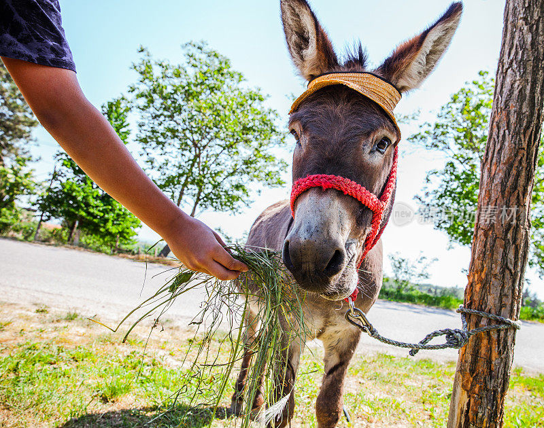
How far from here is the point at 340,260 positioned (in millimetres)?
1449

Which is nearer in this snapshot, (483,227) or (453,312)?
(483,227)

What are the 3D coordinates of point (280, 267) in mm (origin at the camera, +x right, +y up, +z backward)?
(48, -299, -1727)

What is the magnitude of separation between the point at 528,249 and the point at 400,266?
59.4ft

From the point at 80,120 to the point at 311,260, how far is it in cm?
103

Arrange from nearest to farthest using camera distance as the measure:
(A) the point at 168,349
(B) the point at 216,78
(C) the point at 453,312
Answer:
(A) the point at 168,349, (C) the point at 453,312, (B) the point at 216,78

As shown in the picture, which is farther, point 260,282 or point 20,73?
point 260,282

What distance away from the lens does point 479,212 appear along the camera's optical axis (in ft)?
7.52

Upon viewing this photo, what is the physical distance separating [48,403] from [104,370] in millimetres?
656

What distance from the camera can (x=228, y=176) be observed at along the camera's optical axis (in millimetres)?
19031

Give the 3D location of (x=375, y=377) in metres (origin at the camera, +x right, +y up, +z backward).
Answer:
(1.46, -2.32, -4.38)

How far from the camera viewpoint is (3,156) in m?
28.0

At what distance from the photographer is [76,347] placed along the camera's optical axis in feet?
11.6

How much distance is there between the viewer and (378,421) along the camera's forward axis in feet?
10.3

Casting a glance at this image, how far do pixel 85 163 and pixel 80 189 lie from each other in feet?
70.4

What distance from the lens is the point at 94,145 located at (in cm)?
104

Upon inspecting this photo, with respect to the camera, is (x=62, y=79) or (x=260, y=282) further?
(x=260, y=282)

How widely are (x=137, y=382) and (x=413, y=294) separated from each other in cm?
1768

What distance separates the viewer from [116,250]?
18.9 meters

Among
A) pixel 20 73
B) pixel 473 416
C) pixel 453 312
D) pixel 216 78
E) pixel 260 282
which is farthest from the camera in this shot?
pixel 216 78

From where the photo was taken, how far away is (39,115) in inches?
39.2

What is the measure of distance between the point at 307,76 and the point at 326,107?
0.70 m

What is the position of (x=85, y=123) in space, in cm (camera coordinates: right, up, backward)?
(-61, 30, -101)
